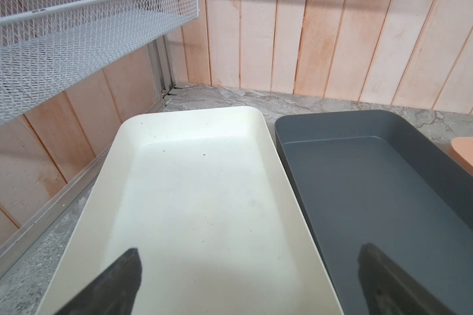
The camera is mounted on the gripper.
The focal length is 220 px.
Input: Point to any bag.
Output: can't see any bag
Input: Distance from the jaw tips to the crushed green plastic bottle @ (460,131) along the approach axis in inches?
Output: crushed green plastic bottle not visible
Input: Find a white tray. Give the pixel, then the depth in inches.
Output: (200,182), 10.4 inches
